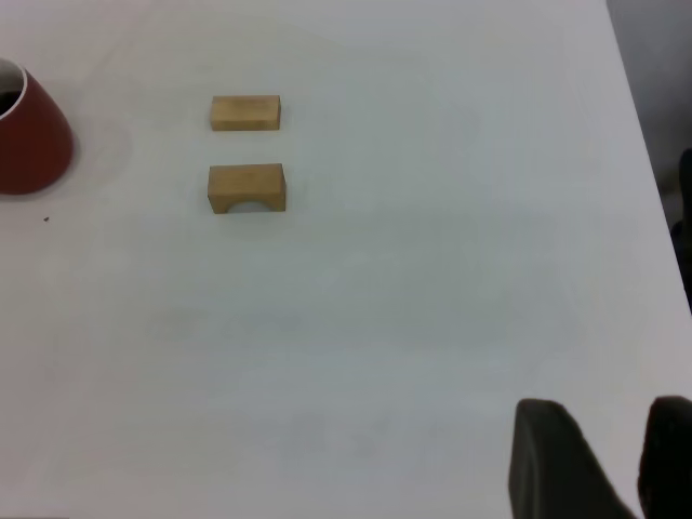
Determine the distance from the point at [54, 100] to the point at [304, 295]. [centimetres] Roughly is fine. 32 centimeters
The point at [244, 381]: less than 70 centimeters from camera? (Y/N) Y
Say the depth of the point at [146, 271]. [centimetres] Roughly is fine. 55 centimeters
